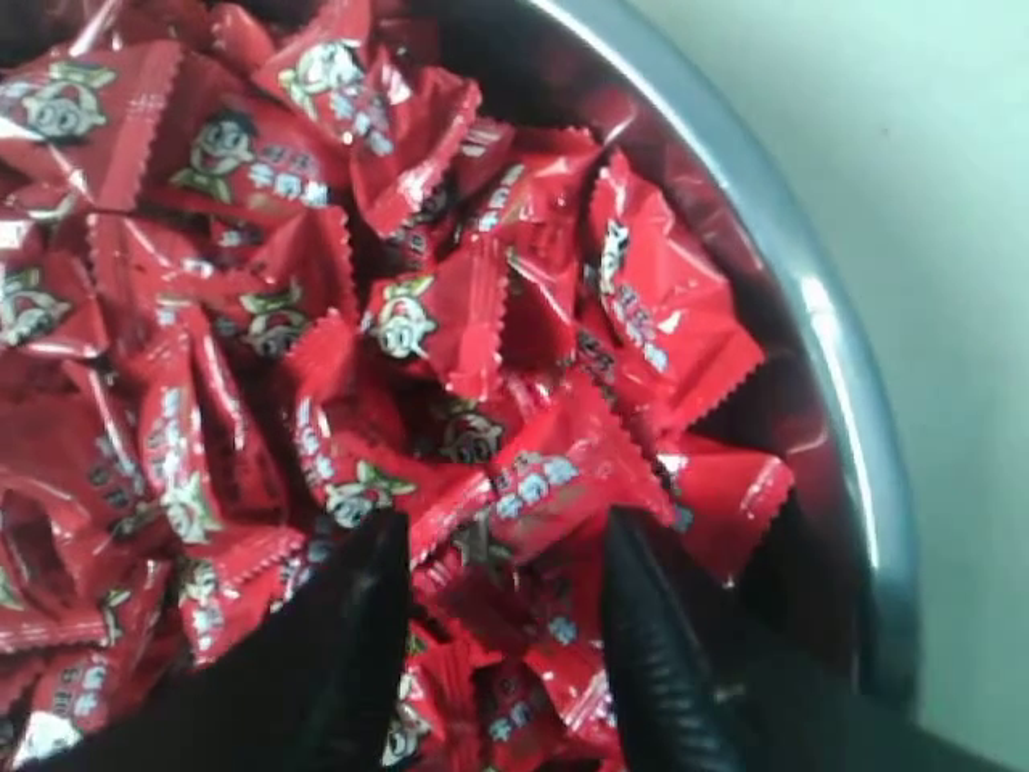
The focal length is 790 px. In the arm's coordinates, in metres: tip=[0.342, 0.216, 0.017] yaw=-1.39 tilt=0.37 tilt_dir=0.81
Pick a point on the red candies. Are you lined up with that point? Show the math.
Red candies: pixel (420, 314)
Spot straight below the gripper: (518, 547)
Gap right in the image: about -0.017 m
Gap up in the image: about 0.037 m
Image right, in the arm's axes = (cos(yaw), sin(yaw)) = (cos(-1.39), sin(-1.39)) = (0.180, -0.984)
Image up, in the arm's axes = (-sin(yaw), cos(yaw)) = (0.984, 0.180)
Move = gap right * image right + gap up * image up = -0.017 * (0.180, -0.984) + 0.037 * (0.984, 0.180) = (0.033, 0.023) m
Goal = tip + move = (0.342, 0.216) + (0.033, 0.023) = (0.375, 0.239) m
Length of the move = sqrt(0.033^2 + 0.023^2) = 0.040 m
Lined up (within 0.02 m)? 0.040 >= 0.02, so no
